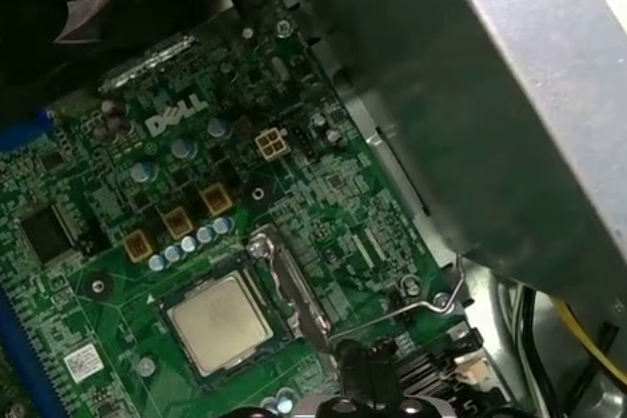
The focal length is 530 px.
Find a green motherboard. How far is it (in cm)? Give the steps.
Position in the image: (203, 222)
Edge pixels: (30, 340), (367, 144)
Apparent span = √((367 - 30)² + (340 - 144)²) = 390 px
Real span ≈ 15.9 cm
Depth = focal length × real span / apparent span = 530 × 15.9 / 390 = 21.6 cm
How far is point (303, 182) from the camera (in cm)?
22.1
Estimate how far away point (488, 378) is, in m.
0.20
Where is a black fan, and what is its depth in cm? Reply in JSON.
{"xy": [2, 35], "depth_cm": 12.6}
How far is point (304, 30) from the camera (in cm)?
23.1
